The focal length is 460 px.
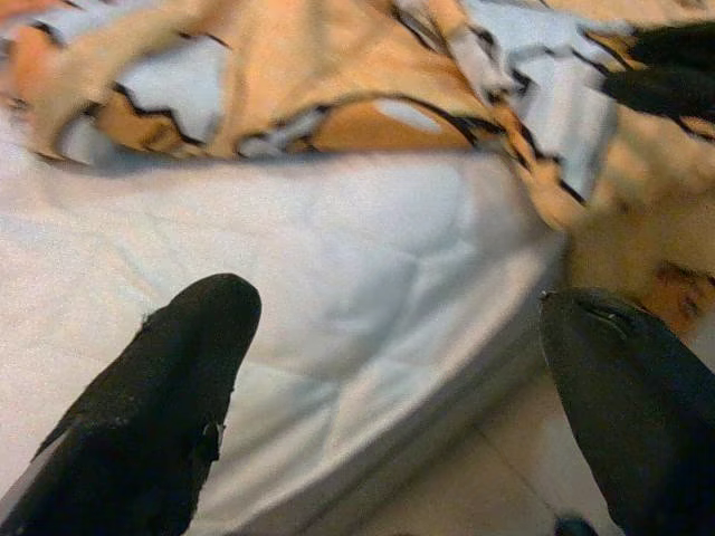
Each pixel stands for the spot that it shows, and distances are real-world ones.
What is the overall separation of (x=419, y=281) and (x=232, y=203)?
151mm

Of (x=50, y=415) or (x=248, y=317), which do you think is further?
(x=50, y=415)

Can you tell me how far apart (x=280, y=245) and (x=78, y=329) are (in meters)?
0.14

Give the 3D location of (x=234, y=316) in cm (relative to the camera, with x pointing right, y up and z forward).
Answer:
(-2.5, -0.9, 9.1)

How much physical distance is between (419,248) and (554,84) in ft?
0.50

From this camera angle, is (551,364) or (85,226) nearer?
(551,364)

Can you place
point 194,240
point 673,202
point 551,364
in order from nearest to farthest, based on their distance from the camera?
point 551,364, point 194,240, point 673,202

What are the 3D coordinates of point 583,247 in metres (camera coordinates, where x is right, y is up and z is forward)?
(0.203, 0.022, 0.415)

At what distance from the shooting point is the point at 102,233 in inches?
12.98

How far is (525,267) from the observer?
382mm

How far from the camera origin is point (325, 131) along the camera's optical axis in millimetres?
339

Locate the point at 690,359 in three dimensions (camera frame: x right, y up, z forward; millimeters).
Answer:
(50, -13, 68)

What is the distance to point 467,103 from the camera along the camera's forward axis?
34.8 cm

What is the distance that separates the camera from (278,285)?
314 mm

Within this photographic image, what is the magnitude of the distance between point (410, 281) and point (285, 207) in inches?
4.25

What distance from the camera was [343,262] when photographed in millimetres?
324

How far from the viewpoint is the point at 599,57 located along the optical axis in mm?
344

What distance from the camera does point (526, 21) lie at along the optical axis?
13.98 inches

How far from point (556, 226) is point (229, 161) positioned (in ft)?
0.82

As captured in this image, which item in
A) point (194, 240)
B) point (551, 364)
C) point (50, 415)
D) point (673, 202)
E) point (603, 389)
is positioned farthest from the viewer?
point (673, 202)

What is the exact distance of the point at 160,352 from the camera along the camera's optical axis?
6.9 cm

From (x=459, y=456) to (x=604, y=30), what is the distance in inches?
27.91

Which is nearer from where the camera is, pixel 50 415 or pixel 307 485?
pixel 50 415
